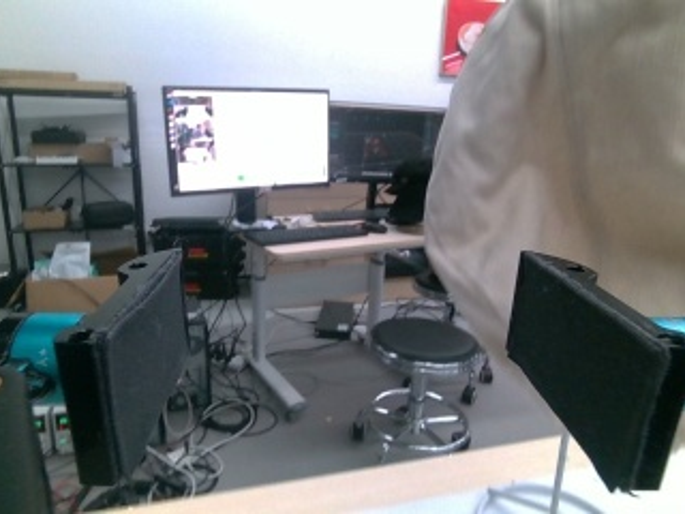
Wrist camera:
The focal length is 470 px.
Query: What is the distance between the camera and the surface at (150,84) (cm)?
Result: 268.7
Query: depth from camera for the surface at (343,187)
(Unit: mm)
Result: 2690
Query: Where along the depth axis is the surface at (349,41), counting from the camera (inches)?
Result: 117.5
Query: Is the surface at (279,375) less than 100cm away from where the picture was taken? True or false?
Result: False.
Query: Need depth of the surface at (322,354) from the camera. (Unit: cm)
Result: 219.2
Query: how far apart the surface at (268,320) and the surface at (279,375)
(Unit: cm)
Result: 75.0
